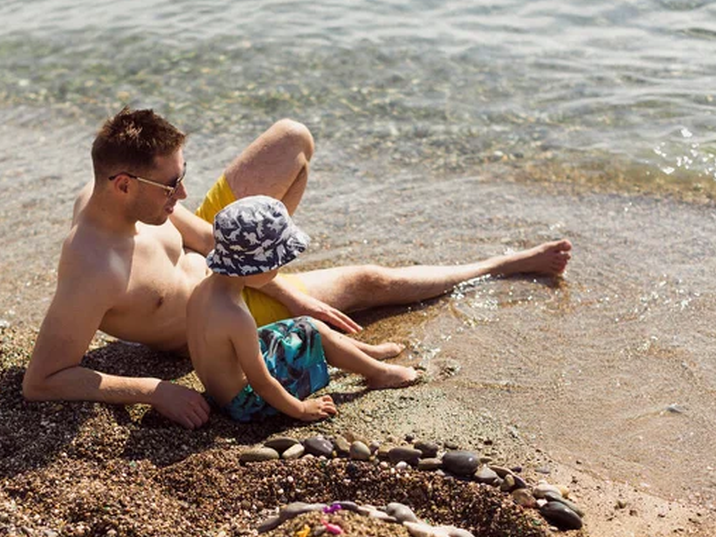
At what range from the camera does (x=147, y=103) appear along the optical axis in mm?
10311

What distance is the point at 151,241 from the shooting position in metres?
4.96

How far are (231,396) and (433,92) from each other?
5869 mm

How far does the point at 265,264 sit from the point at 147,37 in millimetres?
8415

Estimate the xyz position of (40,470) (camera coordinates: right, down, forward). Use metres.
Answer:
(-1.43, 0.91, 4.17)

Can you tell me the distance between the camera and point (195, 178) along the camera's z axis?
838 centimetres

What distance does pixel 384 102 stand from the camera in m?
9.65

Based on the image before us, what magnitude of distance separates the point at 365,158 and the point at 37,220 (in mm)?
2920

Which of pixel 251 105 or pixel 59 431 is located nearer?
pixel 59 431

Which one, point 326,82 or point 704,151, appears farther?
point 326,82

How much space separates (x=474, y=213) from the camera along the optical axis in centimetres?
741

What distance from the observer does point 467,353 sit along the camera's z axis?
543cm

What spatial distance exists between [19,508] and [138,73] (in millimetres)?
7927

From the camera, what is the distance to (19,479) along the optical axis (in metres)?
4.11

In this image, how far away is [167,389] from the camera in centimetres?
466

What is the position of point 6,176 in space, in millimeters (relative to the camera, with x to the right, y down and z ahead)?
(-3184, -830, 8399)

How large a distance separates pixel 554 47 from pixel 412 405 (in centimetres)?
691

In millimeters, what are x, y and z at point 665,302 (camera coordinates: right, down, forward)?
(1929, 212, 5897)

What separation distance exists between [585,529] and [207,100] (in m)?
7.35

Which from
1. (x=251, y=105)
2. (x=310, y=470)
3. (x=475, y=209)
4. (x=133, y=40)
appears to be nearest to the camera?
(x=310, y=470)

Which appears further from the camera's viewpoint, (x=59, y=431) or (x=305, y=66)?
(x=305, y=66)

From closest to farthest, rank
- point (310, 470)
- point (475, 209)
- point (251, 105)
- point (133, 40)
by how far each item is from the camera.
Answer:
point (310, 470) < point (475, 209) < point (251, 105) < point (133, 40)

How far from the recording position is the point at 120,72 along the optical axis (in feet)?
36.6
